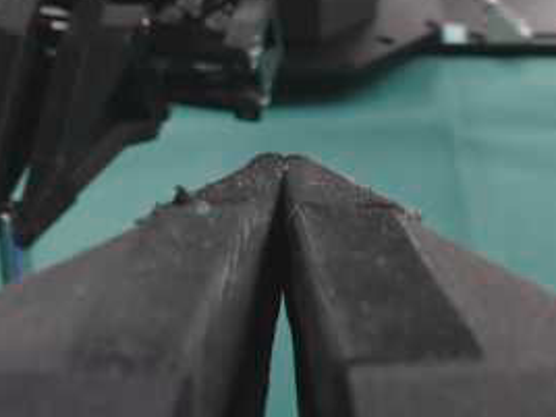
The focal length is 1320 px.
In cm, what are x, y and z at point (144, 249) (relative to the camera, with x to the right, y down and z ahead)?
(-0.9, 0.3, 8.4)

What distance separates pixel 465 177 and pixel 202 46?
235mm

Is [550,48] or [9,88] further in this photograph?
[550,48]

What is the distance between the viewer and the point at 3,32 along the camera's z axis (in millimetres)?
380

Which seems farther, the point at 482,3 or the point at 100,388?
the point at 482,3

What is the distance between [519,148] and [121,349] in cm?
58.5

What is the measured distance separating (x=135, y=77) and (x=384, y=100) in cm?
28.4

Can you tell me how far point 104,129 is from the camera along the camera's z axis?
39.4 centimetres

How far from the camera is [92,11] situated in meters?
0.382

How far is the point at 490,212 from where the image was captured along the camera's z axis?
592 mm

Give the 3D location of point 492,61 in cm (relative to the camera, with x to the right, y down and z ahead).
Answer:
(11.5, -7.9, 70.6)

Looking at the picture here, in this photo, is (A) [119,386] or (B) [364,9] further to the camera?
(B) [364,9]

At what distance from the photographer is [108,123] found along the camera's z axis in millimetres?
396

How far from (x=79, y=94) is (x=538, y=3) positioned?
45.1 centimetres

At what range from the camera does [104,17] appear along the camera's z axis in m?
0.382

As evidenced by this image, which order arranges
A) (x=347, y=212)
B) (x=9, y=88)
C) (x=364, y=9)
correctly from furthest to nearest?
(x=364, y=9)
(x=9, y=88)
(x=347, y=212)

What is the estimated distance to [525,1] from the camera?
0.765 meters

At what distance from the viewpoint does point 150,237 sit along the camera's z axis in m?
0.088

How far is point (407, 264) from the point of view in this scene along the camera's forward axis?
0.267 feet

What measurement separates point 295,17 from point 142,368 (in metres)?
0.608

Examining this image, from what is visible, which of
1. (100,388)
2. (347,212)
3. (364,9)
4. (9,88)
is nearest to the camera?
(100,388)

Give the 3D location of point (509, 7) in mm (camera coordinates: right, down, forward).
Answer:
(134, -116, 760)

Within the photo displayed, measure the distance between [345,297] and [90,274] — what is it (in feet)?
0.050
